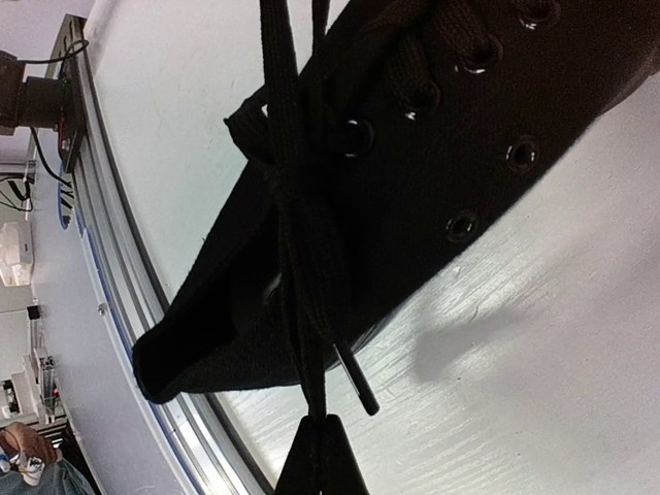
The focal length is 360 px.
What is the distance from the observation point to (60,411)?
677 millimetres

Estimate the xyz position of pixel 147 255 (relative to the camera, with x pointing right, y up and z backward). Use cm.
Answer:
(-12.8, -0.5, -24.0)

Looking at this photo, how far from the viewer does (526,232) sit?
0.098m

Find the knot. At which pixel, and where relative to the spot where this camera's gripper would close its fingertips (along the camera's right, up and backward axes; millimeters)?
(291, 190), offset (-9, 63, 23)

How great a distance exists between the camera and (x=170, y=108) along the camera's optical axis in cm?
21.5

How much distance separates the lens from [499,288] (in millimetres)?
104

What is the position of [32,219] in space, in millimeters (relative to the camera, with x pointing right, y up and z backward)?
(-588, 59, -554)

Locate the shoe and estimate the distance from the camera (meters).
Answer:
[232, 278], 0.098 meters

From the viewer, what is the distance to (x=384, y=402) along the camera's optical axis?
13.2 cm

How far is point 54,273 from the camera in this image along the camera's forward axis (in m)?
0.427

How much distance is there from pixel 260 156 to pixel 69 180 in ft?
1.266

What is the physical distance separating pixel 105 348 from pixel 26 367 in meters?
0.701

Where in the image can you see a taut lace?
[299,257]

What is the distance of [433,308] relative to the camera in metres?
0.118

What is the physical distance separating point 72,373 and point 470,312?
0.547 metres

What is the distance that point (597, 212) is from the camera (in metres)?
0.084

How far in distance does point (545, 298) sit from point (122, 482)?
510mm

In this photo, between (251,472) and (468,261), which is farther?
(251,472)

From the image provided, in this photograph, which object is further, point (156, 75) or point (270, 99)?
point (156, 75)

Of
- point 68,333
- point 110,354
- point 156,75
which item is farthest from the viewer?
point 68,333
